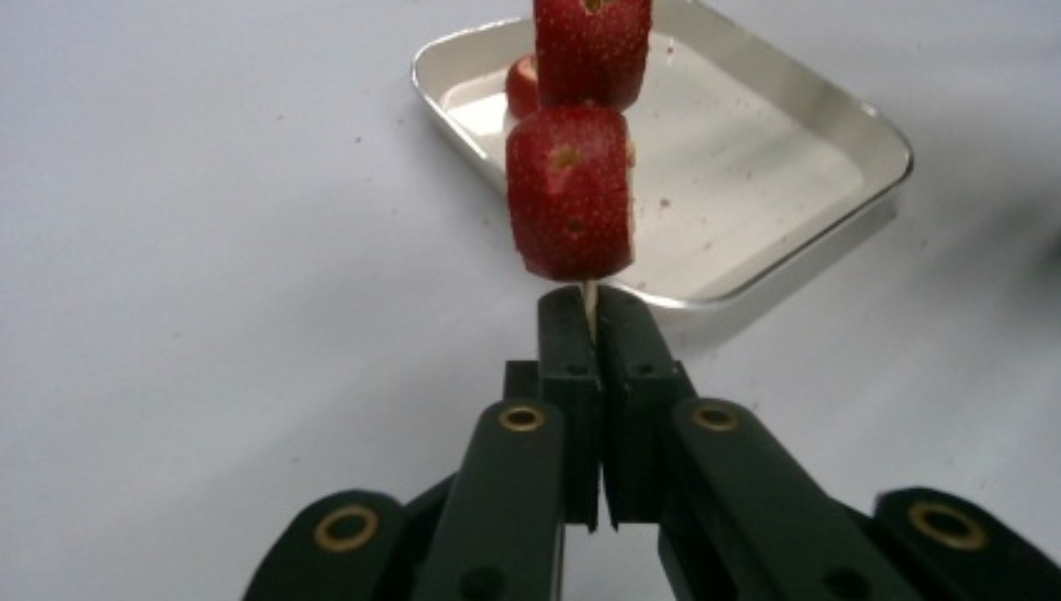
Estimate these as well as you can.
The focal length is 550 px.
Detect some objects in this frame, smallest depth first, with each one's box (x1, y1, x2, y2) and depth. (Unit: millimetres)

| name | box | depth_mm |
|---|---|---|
| red fruit piece | [505, 105, 633, 280] | 94 |
| red fruit piece | [533, 0, 651, 110] | 100 |
| red fruit piece | [505, 55, 538, 120] | 200 |
| silver metal tray | [413, 0, 913, 308] | 212 |

